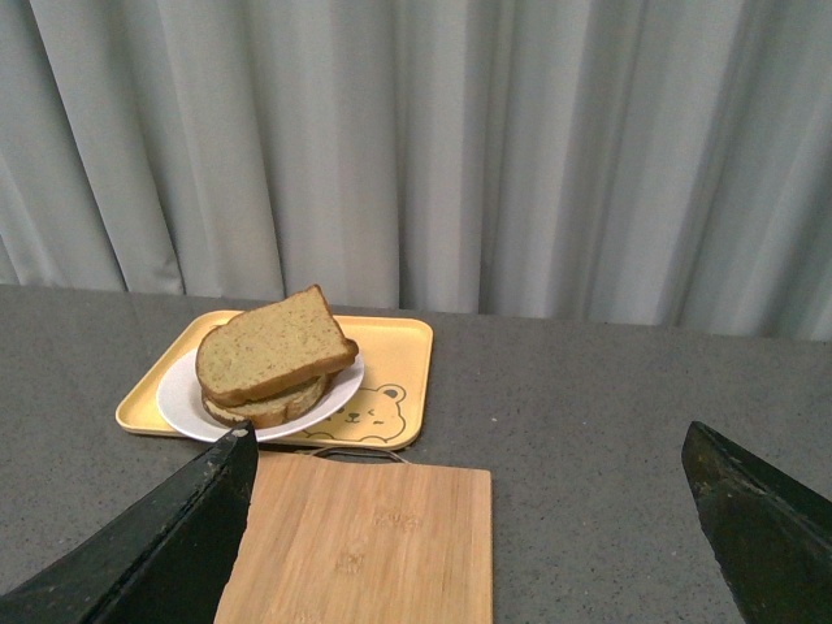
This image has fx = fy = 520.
**Check the length of the slice near (284, 343). No need to be exact.**
14 cm

**Range to the slice near (284, 343)? No need to be exact.**
49 cm

